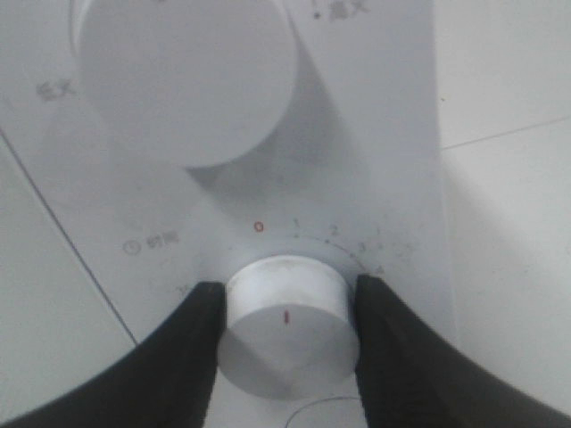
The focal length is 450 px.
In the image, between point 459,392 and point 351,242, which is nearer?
point 459,392

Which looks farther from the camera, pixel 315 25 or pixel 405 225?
pixel 405 225

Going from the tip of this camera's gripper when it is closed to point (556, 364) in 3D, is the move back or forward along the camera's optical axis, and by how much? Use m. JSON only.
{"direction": "forward", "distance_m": 0.085}

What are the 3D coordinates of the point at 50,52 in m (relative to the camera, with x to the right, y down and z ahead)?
(-0.046, -0.028, 0.088)

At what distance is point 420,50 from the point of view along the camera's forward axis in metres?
0.09

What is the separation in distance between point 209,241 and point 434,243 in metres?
0.06

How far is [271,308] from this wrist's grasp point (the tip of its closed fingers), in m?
0.02

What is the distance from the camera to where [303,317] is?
0.10 metres

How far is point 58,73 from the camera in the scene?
0.294ft

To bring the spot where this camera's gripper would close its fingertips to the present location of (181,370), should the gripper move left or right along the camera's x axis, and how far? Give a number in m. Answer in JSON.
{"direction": "left", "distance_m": 0.018}

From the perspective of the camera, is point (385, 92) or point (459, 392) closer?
point (459, 392)

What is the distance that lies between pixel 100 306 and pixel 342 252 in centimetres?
6.7

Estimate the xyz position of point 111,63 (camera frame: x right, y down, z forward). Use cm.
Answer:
(-2.9, -2.2, 7.4)

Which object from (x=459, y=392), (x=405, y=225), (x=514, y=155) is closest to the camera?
(x=459, y=392)

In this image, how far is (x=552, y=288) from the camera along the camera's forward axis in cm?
24.1

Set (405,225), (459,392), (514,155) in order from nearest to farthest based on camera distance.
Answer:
(459,392) < (405,225) < (514,155)

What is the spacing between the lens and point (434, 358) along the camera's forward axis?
79 mm

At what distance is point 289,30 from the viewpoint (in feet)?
0.24

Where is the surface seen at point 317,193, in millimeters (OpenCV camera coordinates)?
(8, -1, 107)

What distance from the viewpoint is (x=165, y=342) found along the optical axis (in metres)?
0.08

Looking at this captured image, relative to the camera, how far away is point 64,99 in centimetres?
9.2

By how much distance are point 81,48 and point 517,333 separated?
0.23m

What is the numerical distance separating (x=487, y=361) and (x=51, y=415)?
20.5 centimetres

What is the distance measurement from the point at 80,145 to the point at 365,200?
0.07m

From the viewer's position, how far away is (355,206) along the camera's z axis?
0.11 meters

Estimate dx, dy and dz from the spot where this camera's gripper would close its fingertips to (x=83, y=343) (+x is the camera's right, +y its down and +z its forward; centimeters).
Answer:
(-5.8, 1.1, 0.9)
